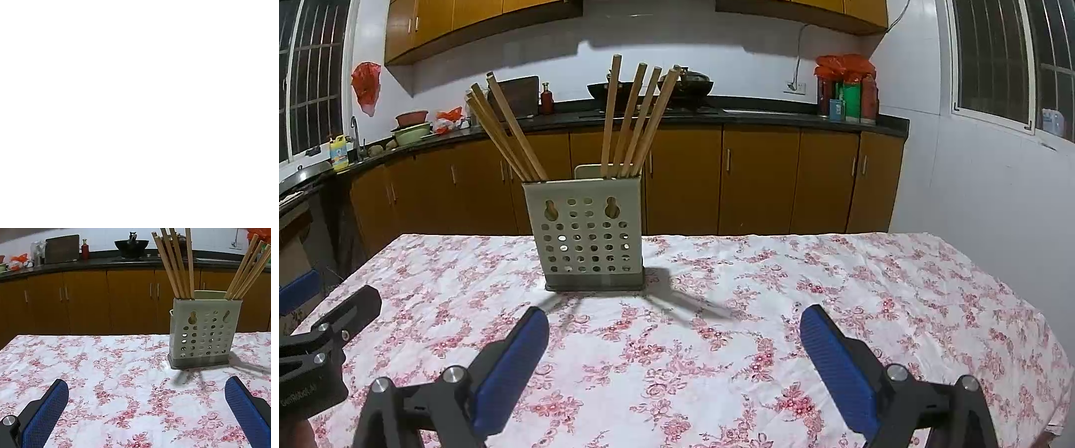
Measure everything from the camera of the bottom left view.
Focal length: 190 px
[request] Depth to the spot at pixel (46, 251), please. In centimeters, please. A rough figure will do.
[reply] Approximately 182 cm
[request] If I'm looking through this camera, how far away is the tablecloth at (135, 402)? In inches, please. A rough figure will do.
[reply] Approximately 12 in
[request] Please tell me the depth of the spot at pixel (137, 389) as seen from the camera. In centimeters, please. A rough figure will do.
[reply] Approximately 32 cm
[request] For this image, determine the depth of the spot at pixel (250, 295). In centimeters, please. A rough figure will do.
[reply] Approximately 147 cm
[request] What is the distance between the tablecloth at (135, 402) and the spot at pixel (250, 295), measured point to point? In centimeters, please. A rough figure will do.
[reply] Approximately 165 cm
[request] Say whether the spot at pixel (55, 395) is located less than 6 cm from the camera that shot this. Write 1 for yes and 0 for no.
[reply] 0
